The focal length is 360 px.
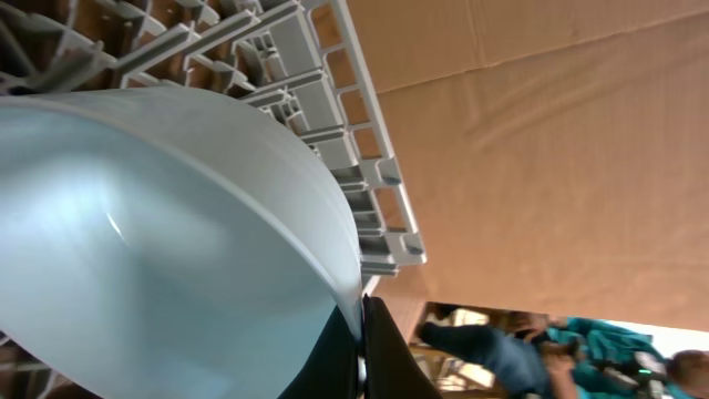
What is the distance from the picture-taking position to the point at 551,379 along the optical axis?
1.537 meters

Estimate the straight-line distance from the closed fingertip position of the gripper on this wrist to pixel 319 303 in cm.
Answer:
4.3

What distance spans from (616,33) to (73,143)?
0.439 metres

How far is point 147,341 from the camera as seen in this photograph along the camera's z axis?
139mm

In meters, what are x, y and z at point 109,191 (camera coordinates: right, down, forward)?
(-0.085, -0.002, 0.126)

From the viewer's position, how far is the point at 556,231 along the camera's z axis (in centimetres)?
49.1

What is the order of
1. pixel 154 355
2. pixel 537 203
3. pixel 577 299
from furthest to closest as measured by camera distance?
pixel 577 299 → pixel 537 203 → pixel 154 355

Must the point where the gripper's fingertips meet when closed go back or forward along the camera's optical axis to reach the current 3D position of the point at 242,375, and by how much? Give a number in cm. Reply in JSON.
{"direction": "forward", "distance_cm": 4.7}

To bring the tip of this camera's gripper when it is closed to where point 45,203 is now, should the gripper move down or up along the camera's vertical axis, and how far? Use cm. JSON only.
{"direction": "up", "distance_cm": 3.3}

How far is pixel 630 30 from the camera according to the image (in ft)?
1.112

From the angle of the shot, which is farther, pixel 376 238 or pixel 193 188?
pixel 376 238

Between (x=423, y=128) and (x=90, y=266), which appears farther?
(x=423, y=128)

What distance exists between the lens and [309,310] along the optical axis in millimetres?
139

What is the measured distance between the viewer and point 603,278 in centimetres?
49.7

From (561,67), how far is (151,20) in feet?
1.281

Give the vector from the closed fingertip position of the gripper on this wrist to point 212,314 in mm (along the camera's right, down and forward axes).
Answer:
(-58, 14, 56)

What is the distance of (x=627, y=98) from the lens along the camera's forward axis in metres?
0.369

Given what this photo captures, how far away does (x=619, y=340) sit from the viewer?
1524mm

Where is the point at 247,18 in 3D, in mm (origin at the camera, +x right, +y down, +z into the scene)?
(-73, -127, 253)

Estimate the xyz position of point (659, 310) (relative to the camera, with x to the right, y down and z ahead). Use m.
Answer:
(0.419, 0.153, 0.483)

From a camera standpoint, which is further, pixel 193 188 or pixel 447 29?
pixel 447 29

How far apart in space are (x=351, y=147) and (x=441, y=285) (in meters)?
0.380

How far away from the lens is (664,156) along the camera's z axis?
38.3 centimetres

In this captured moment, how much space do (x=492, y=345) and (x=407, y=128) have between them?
1.231 meters

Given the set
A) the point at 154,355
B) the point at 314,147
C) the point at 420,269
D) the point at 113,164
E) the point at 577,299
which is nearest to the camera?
the point at 113,164

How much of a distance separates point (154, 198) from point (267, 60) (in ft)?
0.881

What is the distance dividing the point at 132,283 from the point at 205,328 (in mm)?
34
